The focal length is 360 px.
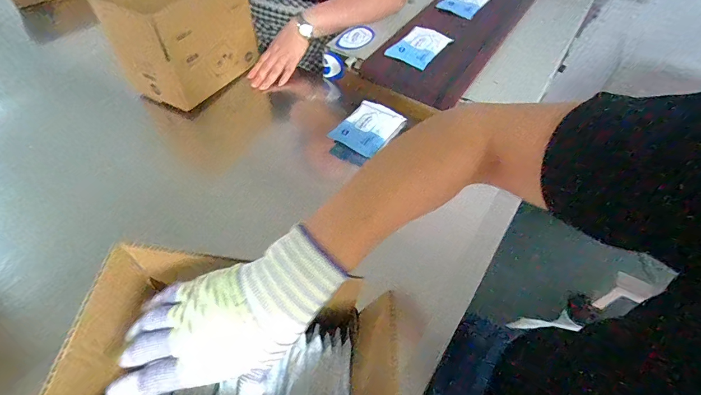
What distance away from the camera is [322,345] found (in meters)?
0.371

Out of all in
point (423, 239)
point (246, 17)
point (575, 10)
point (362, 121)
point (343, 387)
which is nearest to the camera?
point (343, 387)

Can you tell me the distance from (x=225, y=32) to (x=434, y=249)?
614 mm

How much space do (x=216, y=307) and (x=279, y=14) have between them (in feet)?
3.270

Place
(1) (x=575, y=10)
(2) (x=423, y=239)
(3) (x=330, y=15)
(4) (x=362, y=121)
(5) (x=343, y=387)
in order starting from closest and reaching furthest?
(5) (x=343, y=387), (1) (x=575, y=10), (2) (x=423, y=239), (4) (x=362, y=121), (3) (x=330, y=15)

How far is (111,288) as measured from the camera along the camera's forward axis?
0.304 meters

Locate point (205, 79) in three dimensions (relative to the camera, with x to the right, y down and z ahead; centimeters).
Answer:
(-30.4, -24.8, 73.8)

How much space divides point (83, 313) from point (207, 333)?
11.2 centimetres

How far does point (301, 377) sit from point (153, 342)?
0.155 metres

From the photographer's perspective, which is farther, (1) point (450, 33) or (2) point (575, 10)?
(1) point (450, 33)

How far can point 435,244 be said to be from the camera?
0.525 metres

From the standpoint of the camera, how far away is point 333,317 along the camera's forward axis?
1.253 ft

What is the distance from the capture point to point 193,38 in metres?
0.672

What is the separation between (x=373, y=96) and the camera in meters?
0.797

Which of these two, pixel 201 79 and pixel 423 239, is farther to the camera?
pixel 201 79

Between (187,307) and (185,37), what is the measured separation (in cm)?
57.7

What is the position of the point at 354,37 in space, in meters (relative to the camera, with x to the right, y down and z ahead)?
(0.010, -0.368, 0.816)

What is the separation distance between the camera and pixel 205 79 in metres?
0.738

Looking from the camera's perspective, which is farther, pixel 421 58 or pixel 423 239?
pixel 421 58

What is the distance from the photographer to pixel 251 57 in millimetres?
841

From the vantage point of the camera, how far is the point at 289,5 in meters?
1.019

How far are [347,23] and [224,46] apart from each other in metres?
0.421

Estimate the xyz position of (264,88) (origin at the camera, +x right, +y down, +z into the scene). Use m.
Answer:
(-0.197, -0.251, 0.811)
